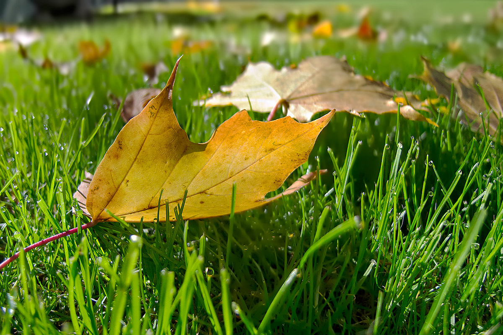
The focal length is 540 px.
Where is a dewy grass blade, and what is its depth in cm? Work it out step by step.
Position in the image: (329, 238)
Edge pixels: (299, 264), (357, 218)
Span in the image = √((357 - 299)² + (264 - 218)²) = 74 px
Actual span ≈ 2.3 cm
Depth = focal length × actual span / span in the image = 540 × 2.3 / 74 = 16.8 cm
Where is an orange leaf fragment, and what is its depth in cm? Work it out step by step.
Position in the image: (195, 165)
Edge pixels: (74, 195), (312, 145)
Span in the image = √((312 - 74)² + (195 - 145)²) = 243 px
Actual span ≈ 9.3 cm
Depth = focal length × actual span / span in the image = 540 × 9.3 / 243 = 20.7 cm
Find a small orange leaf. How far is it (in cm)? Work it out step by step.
Position in the image: (188, 45)
Edge pixels: (170, 47), (212, 45)
Span in the image = √((212 - 170)² + (47 - 45)²) = 42 px
Actual span ≈ 5.6 cm
Depth = focal length × actual span / span in the image = 540 × 5.6 / 42 = 72.0 cm
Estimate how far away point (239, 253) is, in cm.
22.6
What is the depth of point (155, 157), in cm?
20.3
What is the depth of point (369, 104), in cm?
28.3
